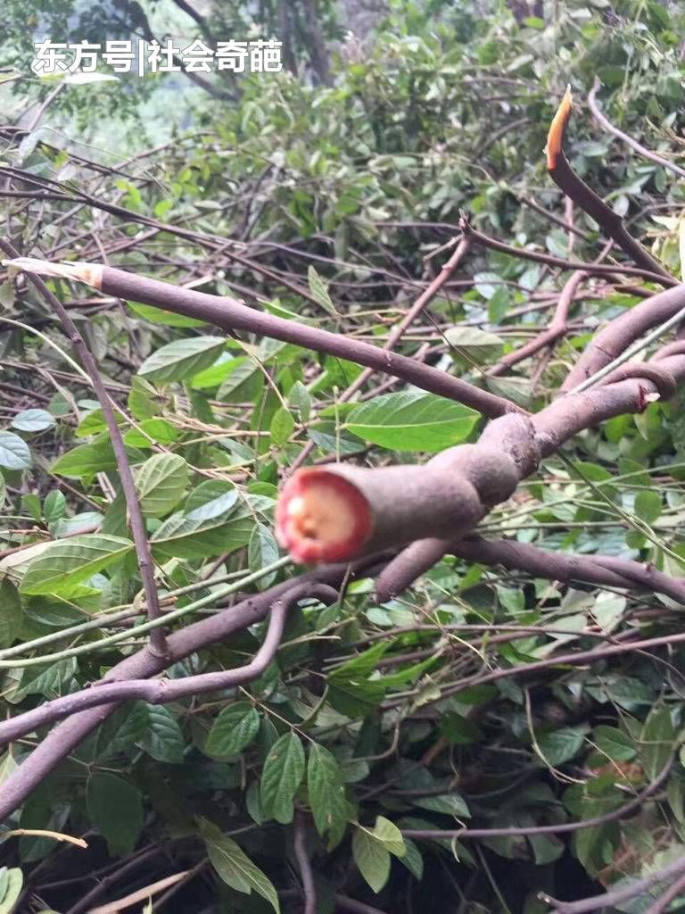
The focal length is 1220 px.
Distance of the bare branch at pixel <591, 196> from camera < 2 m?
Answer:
Yes.
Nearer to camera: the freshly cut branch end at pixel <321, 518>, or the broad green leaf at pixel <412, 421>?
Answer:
That's the freshly cut branch end.
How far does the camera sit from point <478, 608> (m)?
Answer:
Roughly 0.924 m from the viewpoint.
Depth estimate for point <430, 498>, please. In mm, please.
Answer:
The camera is 458 mm from point <430, 498>.
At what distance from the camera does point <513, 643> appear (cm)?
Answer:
Approximately 92.2 cm.
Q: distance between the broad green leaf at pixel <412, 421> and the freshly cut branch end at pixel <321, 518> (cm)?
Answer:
Looks like 27.0 cm.
